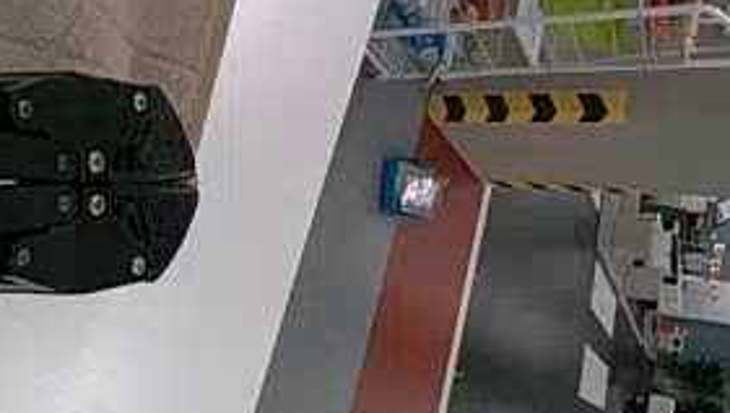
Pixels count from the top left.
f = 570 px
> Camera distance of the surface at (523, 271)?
about 390 cm
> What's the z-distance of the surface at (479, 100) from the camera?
about 230 cm
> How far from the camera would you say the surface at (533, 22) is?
about 146 cm
